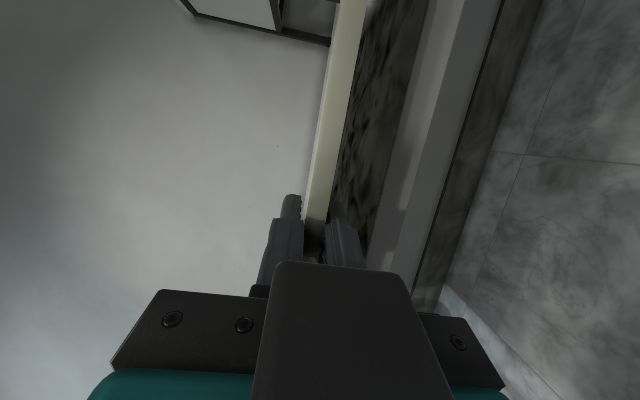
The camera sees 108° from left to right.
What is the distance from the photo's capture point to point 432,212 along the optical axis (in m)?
1.004

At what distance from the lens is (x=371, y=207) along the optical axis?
6.89 inches

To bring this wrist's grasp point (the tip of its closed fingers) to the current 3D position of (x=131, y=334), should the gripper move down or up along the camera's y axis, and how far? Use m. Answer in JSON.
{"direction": "down", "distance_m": 0.021}

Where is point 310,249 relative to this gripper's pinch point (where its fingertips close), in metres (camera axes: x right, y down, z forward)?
(0.000, 0.018, -0.023)

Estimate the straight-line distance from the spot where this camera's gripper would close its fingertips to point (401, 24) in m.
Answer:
0.150

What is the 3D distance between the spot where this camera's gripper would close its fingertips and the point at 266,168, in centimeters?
77.4

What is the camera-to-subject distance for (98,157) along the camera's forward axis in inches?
32.84

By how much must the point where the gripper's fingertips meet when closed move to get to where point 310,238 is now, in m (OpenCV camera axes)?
(0.001, 0.012, -0.025)

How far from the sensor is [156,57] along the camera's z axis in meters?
0.770

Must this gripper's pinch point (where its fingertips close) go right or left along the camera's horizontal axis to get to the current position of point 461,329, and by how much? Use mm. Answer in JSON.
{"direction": "right", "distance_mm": 50}

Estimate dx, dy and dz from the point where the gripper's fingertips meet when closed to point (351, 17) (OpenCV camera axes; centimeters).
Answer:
(2.0, -9.2, -5.2)

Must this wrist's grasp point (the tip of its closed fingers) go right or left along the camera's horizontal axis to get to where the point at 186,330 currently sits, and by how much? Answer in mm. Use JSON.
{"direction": "left", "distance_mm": 27}

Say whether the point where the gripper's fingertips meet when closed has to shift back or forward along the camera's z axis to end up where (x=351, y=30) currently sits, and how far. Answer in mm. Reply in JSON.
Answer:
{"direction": "back", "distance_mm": 51}

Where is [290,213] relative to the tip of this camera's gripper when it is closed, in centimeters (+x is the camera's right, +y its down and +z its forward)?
(-1.0, -0.3, -2.9)

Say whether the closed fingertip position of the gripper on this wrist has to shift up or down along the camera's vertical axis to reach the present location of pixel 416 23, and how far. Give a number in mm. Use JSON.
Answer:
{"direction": "up", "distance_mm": 118}

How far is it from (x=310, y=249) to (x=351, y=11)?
4.64 inches

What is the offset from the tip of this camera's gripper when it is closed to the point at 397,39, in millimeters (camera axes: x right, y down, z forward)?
(62, -127, 14)

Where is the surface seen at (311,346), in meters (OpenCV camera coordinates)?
(-0.001, 0.024, 0.039)
